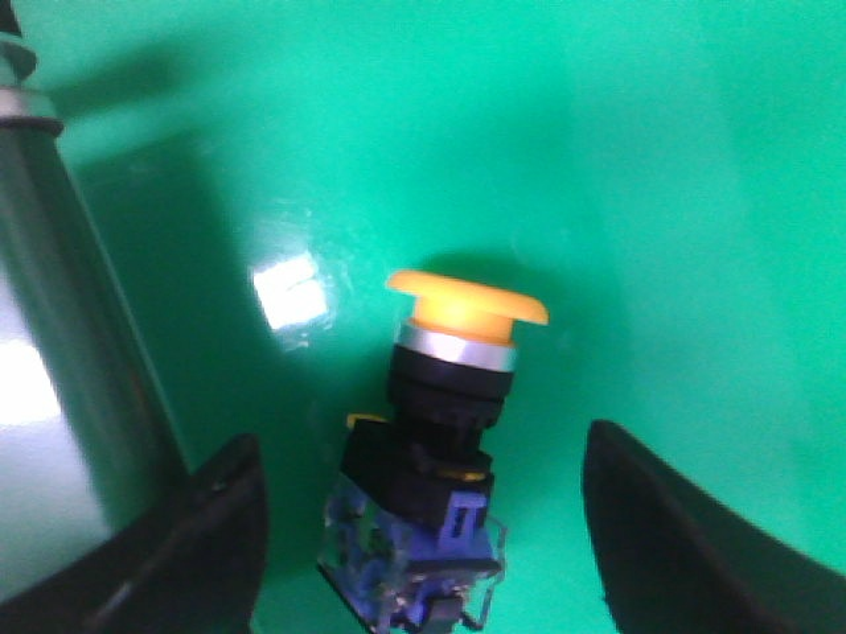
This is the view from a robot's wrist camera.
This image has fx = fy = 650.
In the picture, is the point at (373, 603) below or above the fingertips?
below
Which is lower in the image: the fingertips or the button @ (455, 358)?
the fingertips
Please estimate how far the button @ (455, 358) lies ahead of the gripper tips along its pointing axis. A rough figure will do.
2 centimeters
